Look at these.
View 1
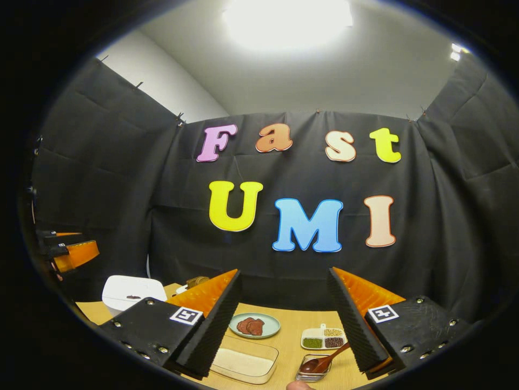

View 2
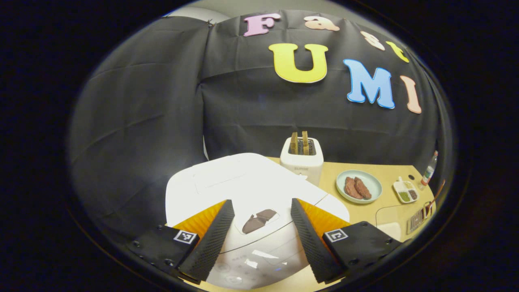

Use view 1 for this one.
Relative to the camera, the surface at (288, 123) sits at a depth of 43.5in.
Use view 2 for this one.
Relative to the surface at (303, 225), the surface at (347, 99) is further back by 16.0in.
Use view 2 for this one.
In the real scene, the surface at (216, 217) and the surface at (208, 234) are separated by 1.1in, point to point.
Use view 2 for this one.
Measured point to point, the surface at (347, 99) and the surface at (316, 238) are 26.8in apart.
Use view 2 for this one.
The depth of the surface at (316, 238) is 2.5in.
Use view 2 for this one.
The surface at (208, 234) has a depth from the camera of 2.7in.
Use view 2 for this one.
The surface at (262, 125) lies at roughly 26.7in from the camera.
